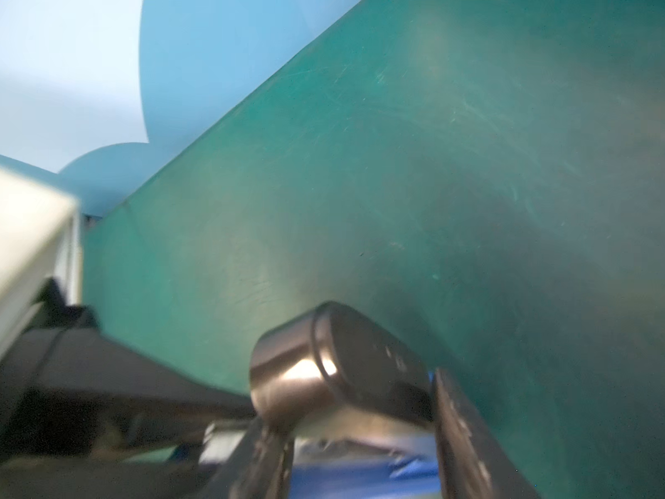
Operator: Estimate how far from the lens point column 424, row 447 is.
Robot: Its depth is about 106 mm.
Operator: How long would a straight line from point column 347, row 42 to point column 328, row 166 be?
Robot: They're about 211 mm apart.
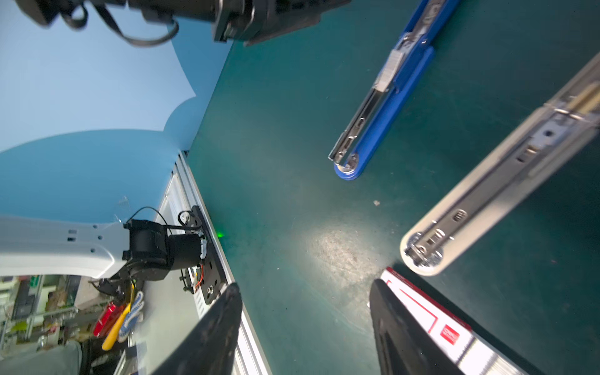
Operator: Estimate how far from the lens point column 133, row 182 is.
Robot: Its depth is about 617 mm.
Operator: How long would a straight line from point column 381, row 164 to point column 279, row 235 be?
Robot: They're about 174 mm apart.
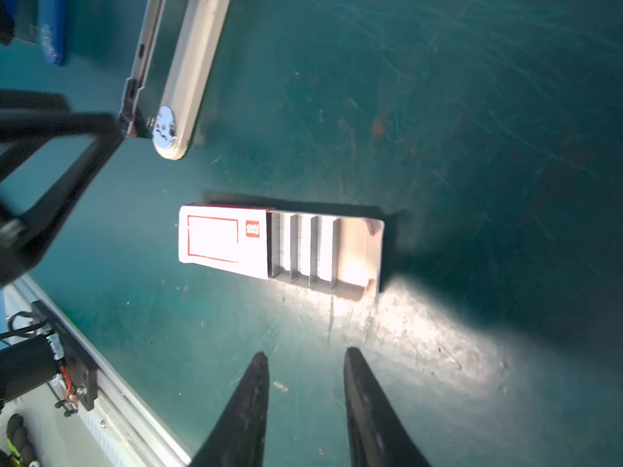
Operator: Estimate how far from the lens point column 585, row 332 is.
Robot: Its depth is about 102 mm.
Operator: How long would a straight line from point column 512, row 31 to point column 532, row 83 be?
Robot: They're about 19 mm apart.
